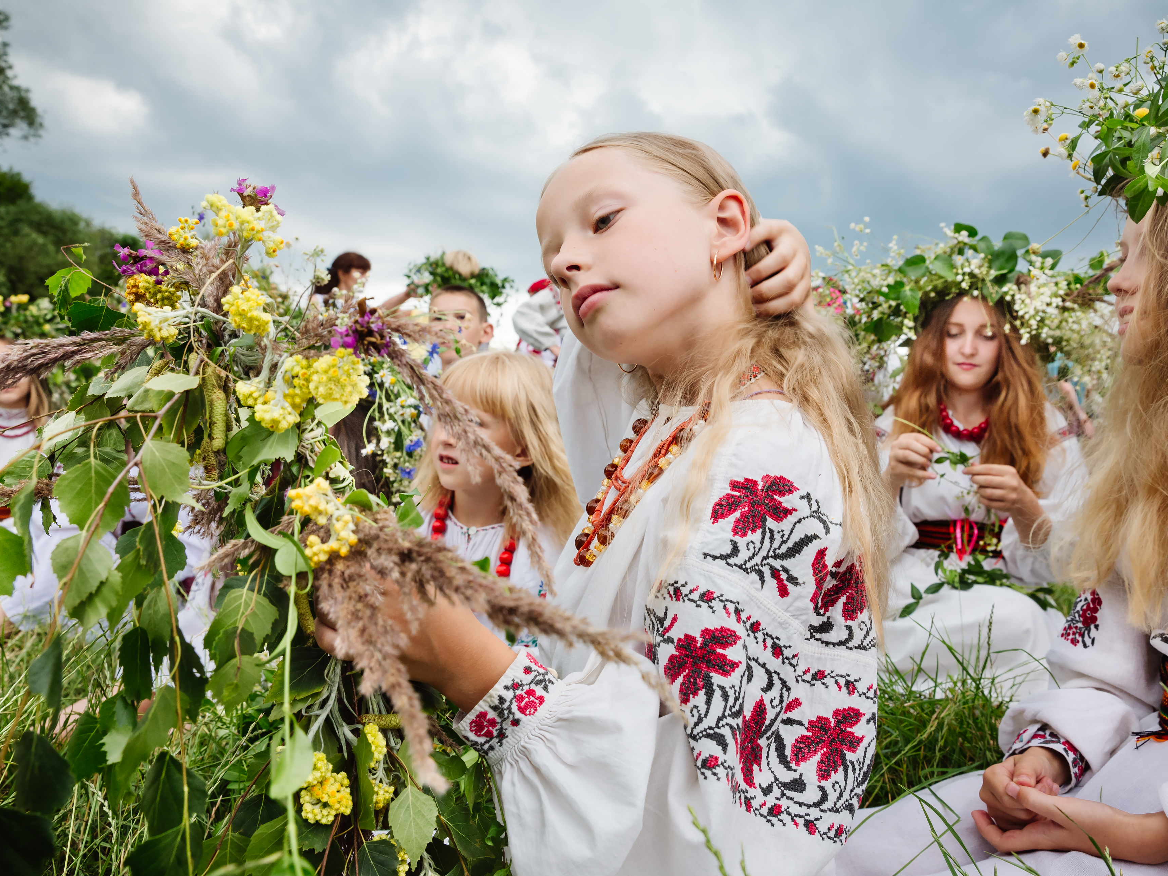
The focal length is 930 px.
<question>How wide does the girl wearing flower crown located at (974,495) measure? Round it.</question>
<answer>My estimate is 0.4 metres.</answer>
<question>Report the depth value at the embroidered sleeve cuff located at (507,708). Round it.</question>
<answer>It's roughly 0.7 metres from the lens.</answer>
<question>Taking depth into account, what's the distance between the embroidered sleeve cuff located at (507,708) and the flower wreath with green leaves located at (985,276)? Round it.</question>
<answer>~1.4 metres</answer>
